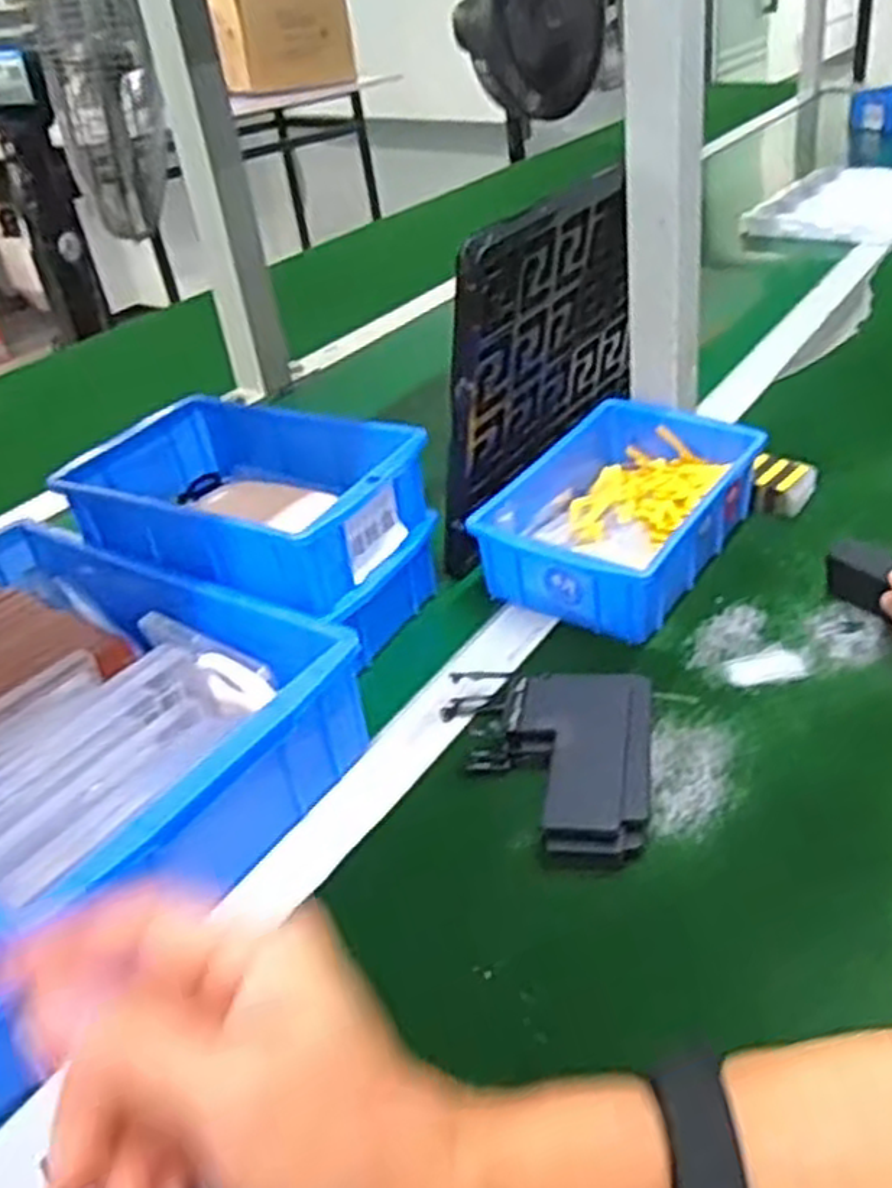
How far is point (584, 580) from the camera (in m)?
0.656
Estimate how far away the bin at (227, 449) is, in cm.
62.7
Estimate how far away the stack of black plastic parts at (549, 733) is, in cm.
52.3
